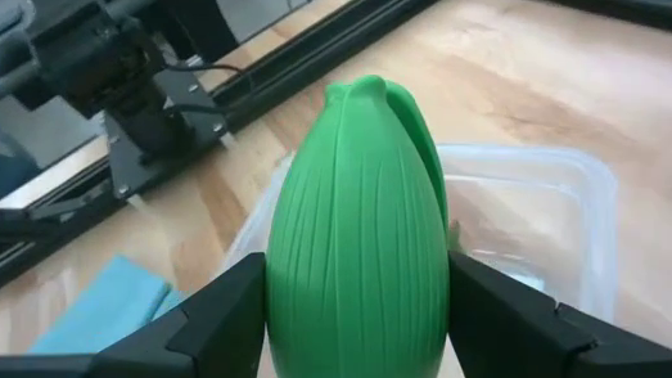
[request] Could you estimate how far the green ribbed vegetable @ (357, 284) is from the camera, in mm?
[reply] Roughly 82 millimetres.
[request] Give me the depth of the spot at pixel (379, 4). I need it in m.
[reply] The camera is 0.480 metres from the spot at pixel (379, 4).
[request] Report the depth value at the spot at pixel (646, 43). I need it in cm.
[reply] It's roughly 31.7 centimetres from the lens.
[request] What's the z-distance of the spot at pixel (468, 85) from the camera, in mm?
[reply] It's roughly 353 millimetres from the lens.
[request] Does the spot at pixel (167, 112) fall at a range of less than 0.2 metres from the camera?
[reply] no
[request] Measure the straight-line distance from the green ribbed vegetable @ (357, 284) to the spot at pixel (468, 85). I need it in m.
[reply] I'd say 0.309 metres.
